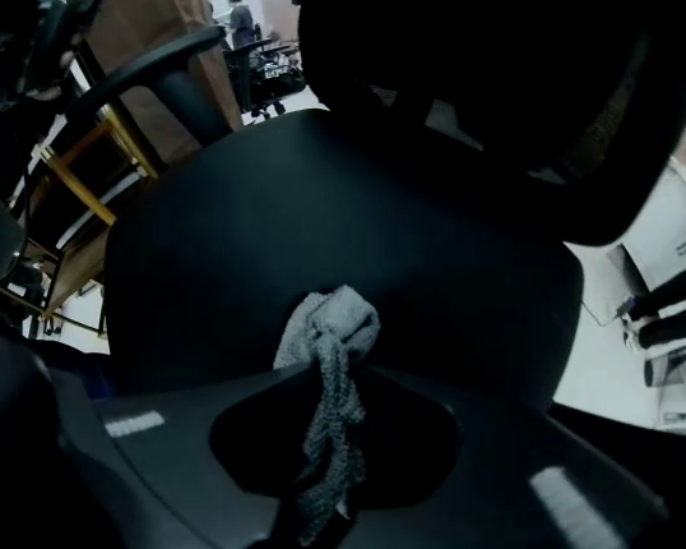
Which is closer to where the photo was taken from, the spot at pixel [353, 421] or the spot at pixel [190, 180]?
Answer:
the spot at pixel [353, 421]
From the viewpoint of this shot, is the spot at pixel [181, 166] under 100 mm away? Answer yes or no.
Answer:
no
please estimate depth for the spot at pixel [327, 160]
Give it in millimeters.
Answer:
198 mm
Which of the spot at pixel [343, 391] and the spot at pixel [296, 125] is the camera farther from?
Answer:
the spot at pixel [296, 125]
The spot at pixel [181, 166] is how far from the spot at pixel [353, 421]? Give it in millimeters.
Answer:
364 mm
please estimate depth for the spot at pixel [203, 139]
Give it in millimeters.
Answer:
243 mm
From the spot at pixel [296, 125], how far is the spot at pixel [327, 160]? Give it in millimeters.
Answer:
122 mm
